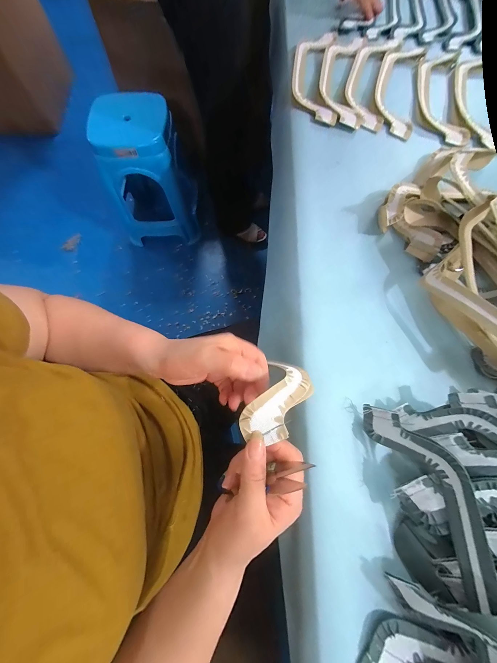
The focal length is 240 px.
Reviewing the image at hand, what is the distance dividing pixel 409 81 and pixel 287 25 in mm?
377

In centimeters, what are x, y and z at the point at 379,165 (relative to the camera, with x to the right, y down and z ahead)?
(22.7, -28.7, 41.4)

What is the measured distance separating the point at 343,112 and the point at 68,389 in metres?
0.598

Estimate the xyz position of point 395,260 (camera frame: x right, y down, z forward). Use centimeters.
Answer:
(22.1, -10.6, 35.8)

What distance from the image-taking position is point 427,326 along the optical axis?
0.331 m

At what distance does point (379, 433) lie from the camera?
271 mm

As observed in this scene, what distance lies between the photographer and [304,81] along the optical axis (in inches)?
18.34

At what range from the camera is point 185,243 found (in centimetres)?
120.0

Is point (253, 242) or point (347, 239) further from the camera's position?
point (253, 242)

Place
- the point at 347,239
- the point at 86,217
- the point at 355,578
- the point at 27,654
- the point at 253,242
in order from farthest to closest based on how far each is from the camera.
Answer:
the point at 86,217, the point at 253,242, the point at 347,239, the point at 355,578, the point at 27,654

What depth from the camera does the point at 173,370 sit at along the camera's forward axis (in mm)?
222

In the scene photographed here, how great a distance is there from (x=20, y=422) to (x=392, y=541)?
1.194 ft

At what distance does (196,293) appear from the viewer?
44.99 inches

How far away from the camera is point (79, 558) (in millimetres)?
178

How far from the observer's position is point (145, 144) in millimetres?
815

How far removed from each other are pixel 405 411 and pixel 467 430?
0.185ft

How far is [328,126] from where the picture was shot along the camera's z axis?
44.0cm

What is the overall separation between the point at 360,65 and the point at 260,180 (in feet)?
2.443

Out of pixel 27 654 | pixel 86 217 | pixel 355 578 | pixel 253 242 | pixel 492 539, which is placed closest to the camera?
pixel 27 654

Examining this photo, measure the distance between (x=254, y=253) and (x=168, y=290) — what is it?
44.6 cm

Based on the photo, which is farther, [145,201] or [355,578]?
[145,201]

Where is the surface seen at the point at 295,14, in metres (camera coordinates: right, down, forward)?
(0.119, -0.799, 0.602)

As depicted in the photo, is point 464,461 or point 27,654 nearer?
point 27,654
